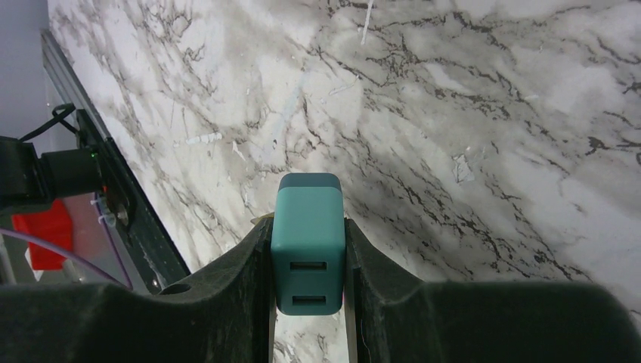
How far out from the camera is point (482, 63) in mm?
119

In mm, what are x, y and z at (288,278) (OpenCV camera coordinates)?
(-12, 34, 117)

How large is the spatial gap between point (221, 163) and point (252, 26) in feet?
0.344

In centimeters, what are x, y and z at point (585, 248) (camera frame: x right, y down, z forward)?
(9.0, 2.2, 11.0)

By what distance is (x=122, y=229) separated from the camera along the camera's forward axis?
0.456m

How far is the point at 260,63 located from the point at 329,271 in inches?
5.54

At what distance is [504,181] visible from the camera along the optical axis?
123mm

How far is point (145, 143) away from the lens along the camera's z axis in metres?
0.350

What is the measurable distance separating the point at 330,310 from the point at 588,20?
12.7 centimetres

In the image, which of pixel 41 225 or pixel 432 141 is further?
pixel 41 225

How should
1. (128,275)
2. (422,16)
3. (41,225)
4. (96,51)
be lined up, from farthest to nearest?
(41,225) > (128,275) > (96,51) > (422,16)

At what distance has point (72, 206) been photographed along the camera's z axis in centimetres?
68.2

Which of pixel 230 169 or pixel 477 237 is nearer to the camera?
pixel 477 237

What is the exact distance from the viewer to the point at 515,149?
11.8cm

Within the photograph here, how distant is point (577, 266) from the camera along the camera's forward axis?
113 millimetres

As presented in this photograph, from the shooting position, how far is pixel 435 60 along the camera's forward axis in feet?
0.428

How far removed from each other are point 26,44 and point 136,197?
1.295 ft

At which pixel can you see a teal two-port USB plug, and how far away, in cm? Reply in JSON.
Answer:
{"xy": [308, 242], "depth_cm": 11.1}
